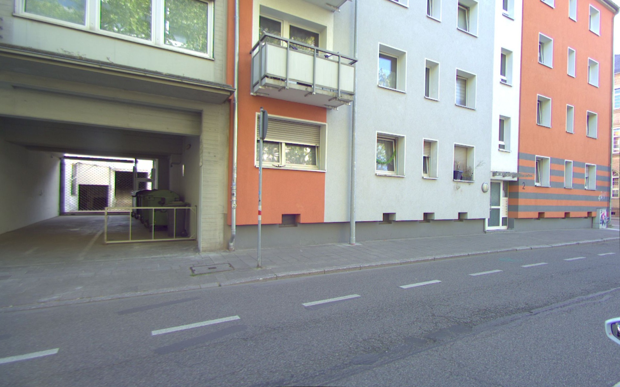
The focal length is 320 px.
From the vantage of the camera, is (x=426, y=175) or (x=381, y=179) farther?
(x=426, y=175)

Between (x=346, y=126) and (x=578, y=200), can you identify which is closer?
(x=346, y=126)

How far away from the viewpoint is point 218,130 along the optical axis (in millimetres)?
7924

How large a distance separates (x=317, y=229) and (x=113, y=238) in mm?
5646

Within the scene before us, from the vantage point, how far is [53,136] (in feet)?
34.0

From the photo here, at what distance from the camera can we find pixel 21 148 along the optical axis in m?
11.6

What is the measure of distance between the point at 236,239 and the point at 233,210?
2.57 ft

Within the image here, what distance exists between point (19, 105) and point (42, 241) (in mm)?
3502

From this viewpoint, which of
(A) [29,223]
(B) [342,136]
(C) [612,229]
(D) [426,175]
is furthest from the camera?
(C) [612,229]

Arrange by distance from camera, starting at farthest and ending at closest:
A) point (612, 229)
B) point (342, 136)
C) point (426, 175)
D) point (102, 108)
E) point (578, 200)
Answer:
point (578, 200) → point (612, 229) → point (426, 175) → point (342, 136) → point (102, 108)

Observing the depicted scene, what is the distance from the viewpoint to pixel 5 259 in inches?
244

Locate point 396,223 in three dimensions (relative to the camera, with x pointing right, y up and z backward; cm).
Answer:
(288, -91, -1091)

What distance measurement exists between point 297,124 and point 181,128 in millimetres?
3098

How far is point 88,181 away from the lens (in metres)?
26.4

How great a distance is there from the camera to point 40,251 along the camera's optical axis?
6.94 metres

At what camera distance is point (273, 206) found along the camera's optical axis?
8.49 m

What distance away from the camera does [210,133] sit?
7781 mm

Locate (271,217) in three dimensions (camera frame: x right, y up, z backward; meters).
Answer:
(-1.09, -0.55, -8.44)

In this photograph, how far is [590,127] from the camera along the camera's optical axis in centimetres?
1797

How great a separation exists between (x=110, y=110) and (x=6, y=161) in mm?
6117

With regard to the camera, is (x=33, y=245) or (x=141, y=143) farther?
(x=141, y=143)

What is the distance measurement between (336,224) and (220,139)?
163 inches

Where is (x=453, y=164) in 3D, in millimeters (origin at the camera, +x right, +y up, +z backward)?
(5535, 1170, -12499)
